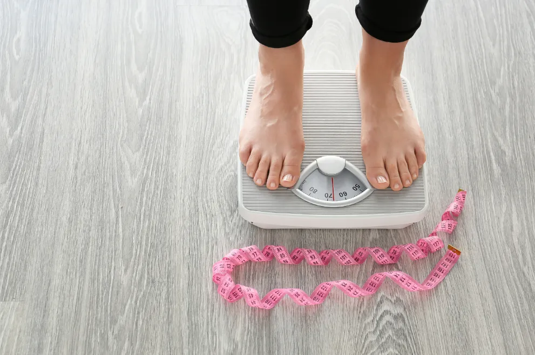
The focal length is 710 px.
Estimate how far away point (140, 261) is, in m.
1.003
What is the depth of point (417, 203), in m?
0.963
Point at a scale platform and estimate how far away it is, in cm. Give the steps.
Position in the image: (330, 169)
Opposite edges: (254, 75), (359, 228)
Span in pixels = √((359 - 254)² + (228 - 75)²) = 186 px
Physical span ≈ 25.3 cm
Depth = focal length × physical span / span in pixels = 710 × 25.3 / 186 = 96.6 cm
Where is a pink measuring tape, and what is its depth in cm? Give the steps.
Position in the image: (342, 259)
Opposite edges: (218, 285), (458, 250)
Span in pixels = √((458 - 218)² + (285 - 250)²) = 243 px
Physical span ≈ 34.0 cm
Depth = focal length × physical span / span in pixels = 710 × 34.0 / 243 = 99.3 cm
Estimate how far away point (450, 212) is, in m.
1.028
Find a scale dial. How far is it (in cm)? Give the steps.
Position in the image: (332, 182)
Opposite edges: (297, 181), (371, 186)
Span in pixels = √((371 - 297)² + (186 - 181)²) = 74 px
Physical span ≈ 10.1 cm
Depth = focal length × physical span / span in pixels = 710 × 10.1 / 74 = 96.9 cm
